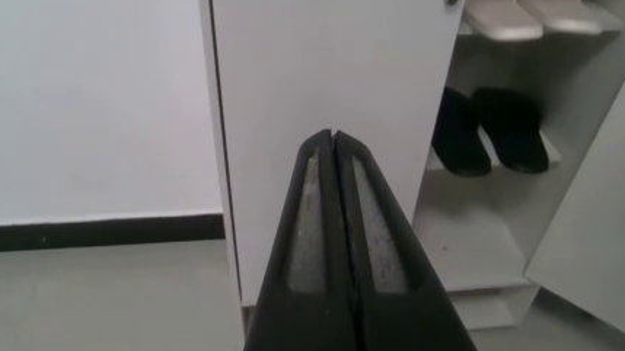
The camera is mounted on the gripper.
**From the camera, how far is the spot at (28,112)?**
about 82.6 centimetres

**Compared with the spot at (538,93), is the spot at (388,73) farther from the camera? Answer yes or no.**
no

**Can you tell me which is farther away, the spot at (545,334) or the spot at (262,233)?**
the spot at (545,334)

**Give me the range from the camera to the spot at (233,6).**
about 45.4 centimetres

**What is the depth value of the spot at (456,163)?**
about 72.2 centimetres

